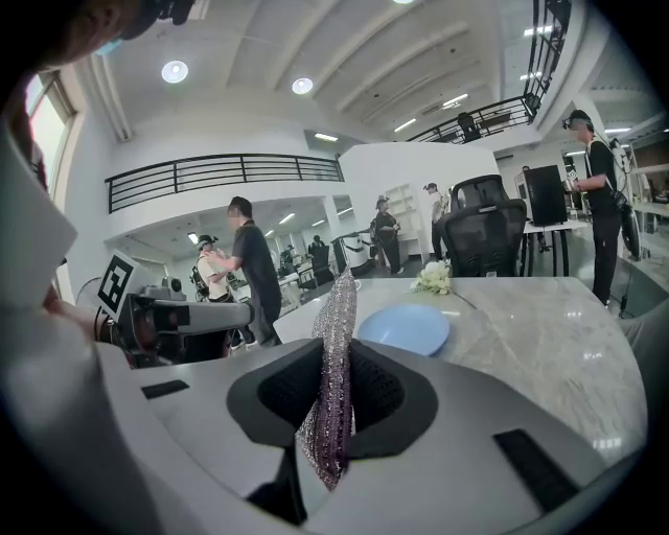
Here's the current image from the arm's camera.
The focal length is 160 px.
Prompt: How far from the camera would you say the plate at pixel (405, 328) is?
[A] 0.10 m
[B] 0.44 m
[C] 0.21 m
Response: B

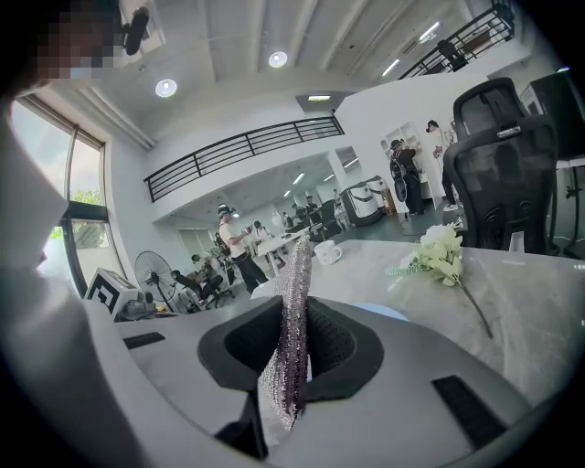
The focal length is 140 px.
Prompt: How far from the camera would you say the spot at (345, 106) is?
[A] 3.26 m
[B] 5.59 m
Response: A

